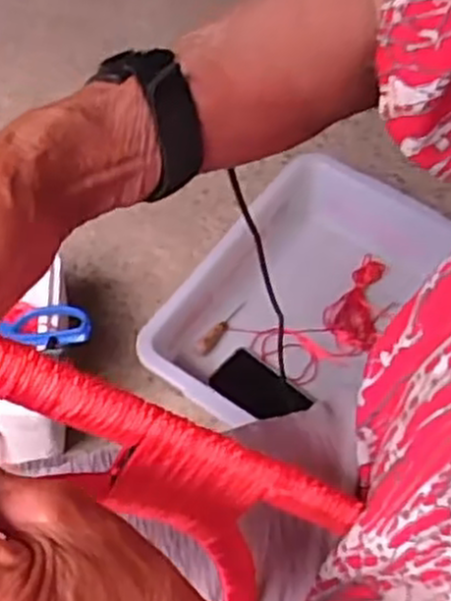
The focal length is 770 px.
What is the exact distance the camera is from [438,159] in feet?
1.320

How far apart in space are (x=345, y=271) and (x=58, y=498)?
36.58 inches

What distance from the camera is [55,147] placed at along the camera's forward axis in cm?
30.3

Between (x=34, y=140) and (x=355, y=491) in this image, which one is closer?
(x=34, y=140)

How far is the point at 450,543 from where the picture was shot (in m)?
0.309

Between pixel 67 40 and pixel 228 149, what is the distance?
1.088 metres

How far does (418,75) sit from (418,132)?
3.2 centimetres

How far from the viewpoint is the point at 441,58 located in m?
0.347

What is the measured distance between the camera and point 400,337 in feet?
1.379

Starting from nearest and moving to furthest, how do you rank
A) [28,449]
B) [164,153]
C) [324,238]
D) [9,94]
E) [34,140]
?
1. [34,140]
2. [164,153]
3. [28,449]
4. [324,238]
5. [9,94]

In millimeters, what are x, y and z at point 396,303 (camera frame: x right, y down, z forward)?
(231, 7, 1077)

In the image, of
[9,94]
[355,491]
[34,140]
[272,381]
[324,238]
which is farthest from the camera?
[9,94]

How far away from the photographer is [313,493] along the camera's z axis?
386 millimetres

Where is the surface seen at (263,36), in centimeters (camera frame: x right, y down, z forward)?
(1.6, -11.7, 35.8)

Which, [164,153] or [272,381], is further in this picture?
[272,381]

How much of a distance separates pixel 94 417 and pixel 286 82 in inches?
7.20

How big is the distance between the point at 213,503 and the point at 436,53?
220 mm

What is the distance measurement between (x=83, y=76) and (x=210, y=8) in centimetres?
27.7

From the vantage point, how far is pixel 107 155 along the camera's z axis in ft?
1.069

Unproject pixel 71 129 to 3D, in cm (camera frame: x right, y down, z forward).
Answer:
(-6.2, -6.8, 30.9)

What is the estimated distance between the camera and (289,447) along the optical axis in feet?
1.489

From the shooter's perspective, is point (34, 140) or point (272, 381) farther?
point (272, 381)

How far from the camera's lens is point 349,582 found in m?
0.368
